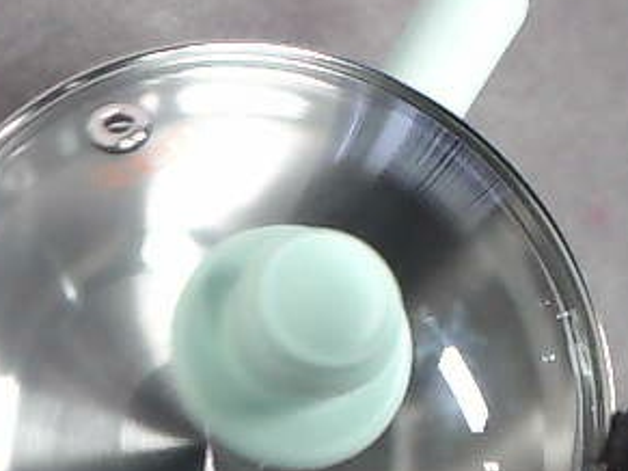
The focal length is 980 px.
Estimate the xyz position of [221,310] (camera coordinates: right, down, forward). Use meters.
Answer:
(-0.018, 0.014, 0.187)

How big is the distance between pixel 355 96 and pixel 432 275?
0.159 feet

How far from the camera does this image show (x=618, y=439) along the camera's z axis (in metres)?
0.119

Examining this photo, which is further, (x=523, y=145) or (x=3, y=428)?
(x=523, y=145)

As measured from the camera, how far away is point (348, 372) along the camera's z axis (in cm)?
17.4

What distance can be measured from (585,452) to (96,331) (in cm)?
11.4

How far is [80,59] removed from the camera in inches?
15.32

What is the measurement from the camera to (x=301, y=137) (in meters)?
0.236

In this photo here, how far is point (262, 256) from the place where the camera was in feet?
0.586

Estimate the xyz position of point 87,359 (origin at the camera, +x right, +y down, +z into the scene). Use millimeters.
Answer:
(-49, 27, 211)

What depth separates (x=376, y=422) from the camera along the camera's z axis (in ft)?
0.634

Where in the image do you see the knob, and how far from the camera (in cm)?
(292, 344), 17.1 cm

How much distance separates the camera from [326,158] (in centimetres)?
23.8

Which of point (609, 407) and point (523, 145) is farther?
point (523, 145)

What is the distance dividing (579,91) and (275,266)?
0.314 m

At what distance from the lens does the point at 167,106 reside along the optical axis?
225 millimetres

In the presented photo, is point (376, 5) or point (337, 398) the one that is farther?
point (376, 5)
